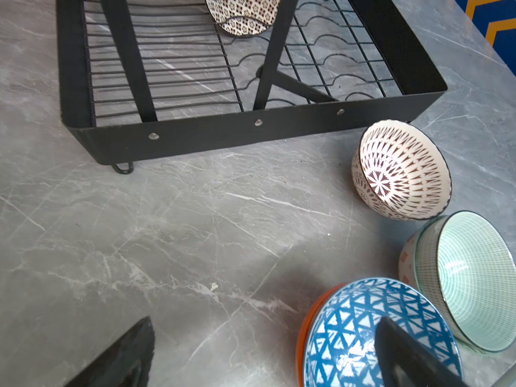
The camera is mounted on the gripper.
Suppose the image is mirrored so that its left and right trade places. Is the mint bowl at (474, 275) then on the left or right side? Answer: Left
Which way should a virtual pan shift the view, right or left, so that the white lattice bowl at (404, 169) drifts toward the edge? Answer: Left
